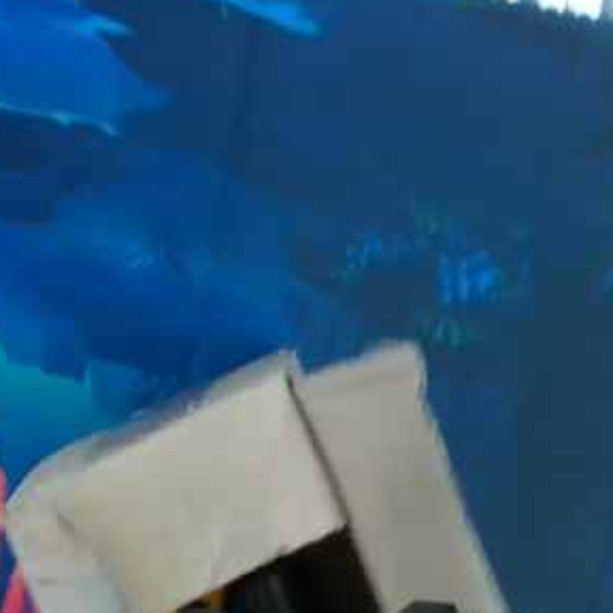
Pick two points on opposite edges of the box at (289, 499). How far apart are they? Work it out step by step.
Actual span ≈ 14.8 cm
Edges: (11, 542), (451, 475)
Span in the image = sqrt((451 - 11)^2 + (542 - 475)^2) = 445 px
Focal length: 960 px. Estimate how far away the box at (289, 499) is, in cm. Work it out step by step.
Depth = focal length * actual span / span in the image = 960 * 14.8 / 445 = 31.9 cm
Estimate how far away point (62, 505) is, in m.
0.320
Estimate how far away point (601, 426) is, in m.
0.485
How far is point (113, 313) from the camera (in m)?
0.464
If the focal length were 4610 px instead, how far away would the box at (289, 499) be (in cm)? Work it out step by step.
Depth = focal length * actual span / span in the image = 4610 * 14.8 / 445 = 153.3 cm
